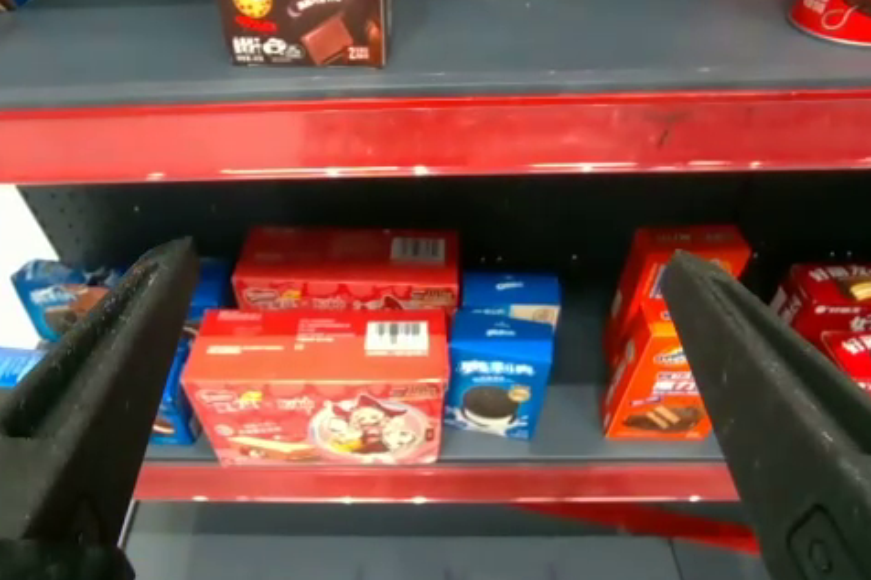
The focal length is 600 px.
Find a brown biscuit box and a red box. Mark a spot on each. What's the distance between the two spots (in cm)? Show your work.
Brown biscuit box: pixel (302, 8), depth ≈ 31.9 cm
Red box: pixel (315, 385), depth ≈ 53.4 cm
Gap in the image plane ≈ 23.4 cm
Depth gap = 53.4 - 31.9 = 21.5 cm
Distance = sqrt(gap in the image plane^2 + depth gap^2) = sqrt(23.4^2 + 21.5^2) = 31.8 cm
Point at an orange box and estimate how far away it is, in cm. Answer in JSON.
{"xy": [652, 407], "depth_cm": 59.8}
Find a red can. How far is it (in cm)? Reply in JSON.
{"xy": [868, 0], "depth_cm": 32.5}
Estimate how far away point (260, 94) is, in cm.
32.7
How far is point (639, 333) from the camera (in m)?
0.560
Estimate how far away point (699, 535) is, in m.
0.951
